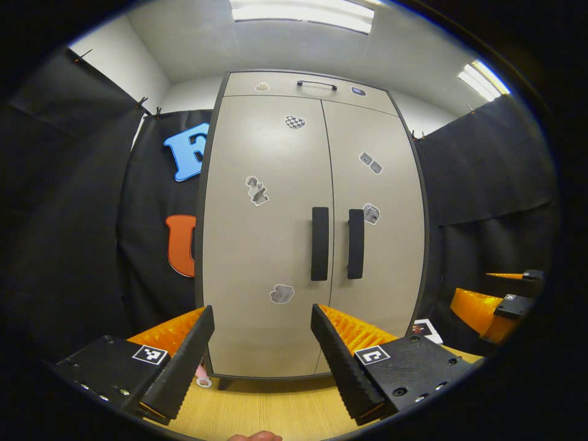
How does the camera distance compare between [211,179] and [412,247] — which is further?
[412,247]

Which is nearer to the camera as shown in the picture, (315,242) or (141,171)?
(315,242)

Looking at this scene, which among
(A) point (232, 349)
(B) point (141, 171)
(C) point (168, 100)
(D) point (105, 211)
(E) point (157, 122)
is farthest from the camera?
(C) point (168, 100)

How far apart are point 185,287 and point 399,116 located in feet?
3.482

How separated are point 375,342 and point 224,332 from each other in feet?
1.156

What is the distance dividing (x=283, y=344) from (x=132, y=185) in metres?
0.919

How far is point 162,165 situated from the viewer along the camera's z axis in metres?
0.733

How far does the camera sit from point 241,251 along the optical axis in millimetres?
348

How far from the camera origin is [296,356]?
1.106 ft

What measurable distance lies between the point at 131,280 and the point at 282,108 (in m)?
0.935

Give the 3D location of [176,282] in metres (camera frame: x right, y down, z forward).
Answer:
(-0.486, 0.296, 0.674)

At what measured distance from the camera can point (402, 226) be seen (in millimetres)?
404

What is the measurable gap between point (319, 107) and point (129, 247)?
3.012ft

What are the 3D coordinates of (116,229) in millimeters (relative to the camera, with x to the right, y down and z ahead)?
(-770, 45, 596)

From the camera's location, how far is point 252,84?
15.63 inches

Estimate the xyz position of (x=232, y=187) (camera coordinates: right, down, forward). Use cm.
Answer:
(-11.7, -7.2, 35.8)

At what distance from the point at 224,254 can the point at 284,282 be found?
128 millimetres

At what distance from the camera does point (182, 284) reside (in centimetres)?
68.2

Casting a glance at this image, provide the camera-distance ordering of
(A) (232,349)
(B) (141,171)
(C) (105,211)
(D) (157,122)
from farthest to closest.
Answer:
(D) (157,122) → (B) (141,171) → (C) (105,211) → (A) (232,349)

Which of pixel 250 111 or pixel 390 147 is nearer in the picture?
pixel 250 111

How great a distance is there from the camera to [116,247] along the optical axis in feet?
1.849

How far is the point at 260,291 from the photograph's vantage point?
344mm

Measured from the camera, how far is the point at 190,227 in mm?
729
